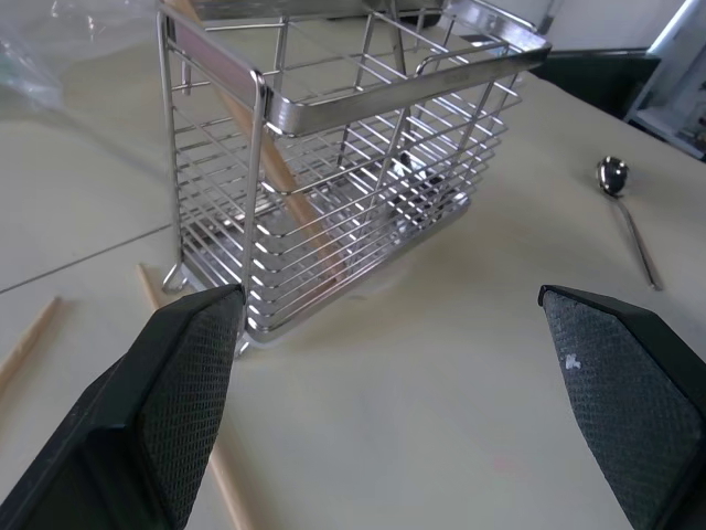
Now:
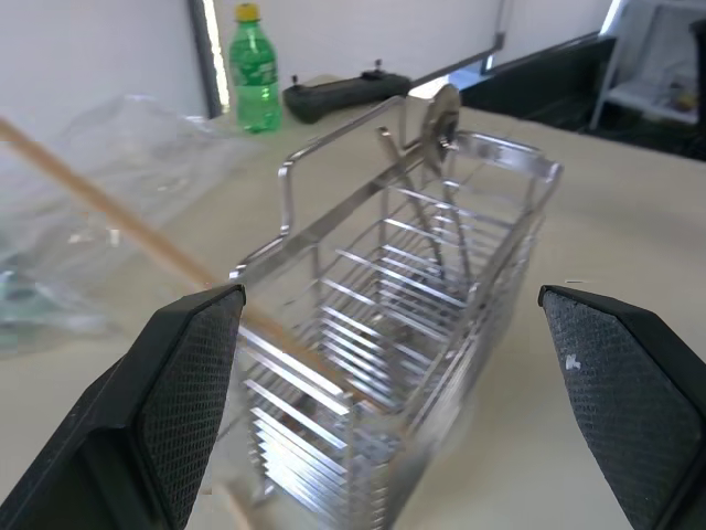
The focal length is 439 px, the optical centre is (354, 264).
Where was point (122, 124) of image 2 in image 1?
out of view
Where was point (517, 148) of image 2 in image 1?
[515, 23]
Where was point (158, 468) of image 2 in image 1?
on the gripper
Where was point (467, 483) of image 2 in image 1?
[372, 328]
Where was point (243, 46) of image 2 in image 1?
out of view
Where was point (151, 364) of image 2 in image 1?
on the gripper
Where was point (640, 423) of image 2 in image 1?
on the gripper
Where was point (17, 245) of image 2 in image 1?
out of view
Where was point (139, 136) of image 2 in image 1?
out of view
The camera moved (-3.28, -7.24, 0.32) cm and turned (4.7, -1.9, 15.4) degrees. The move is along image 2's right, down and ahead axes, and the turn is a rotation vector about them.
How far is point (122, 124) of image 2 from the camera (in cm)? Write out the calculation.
Same point in image 1: out of view, so can't triangulate
Depth ≈ 52.1 cm
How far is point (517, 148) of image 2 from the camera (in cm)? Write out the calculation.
Same point in image 1: (515, 23)
Lens distortion: small
Without the rotation = (515, 23) rotated by (-4.7, 1.9, -15.4) degrees = (461, 31)
Disparity in y = 31 − 148 = -117 px
Pixels from centre = 31 − 264 = -233 px
Depth = (focal length × move down − pixels from centre × move ahead) / disparity = (439 × (-7.24) − (-233) × 0.32) / (-117) = (-3178.36 − (-74.56)) / (-117) = -3103.8 / (-117) = 26.5 cm
